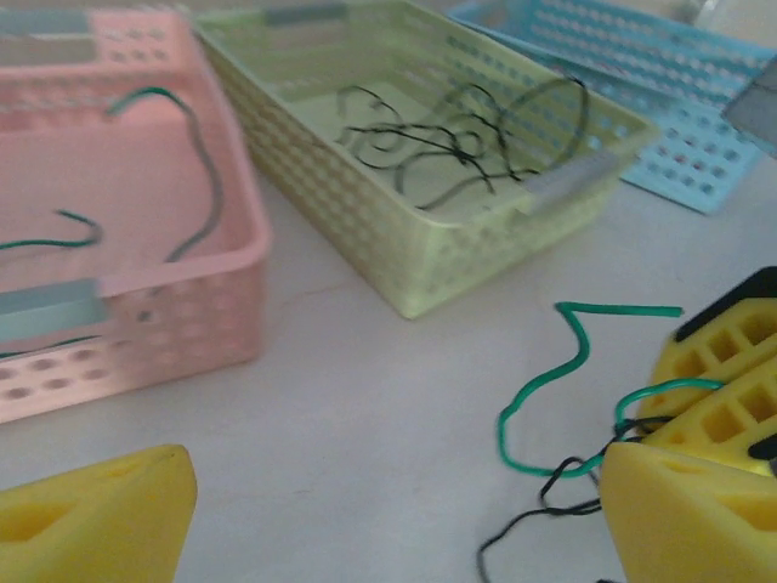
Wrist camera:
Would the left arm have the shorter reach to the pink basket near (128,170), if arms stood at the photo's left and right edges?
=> yes
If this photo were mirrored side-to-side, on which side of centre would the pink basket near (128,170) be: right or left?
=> right
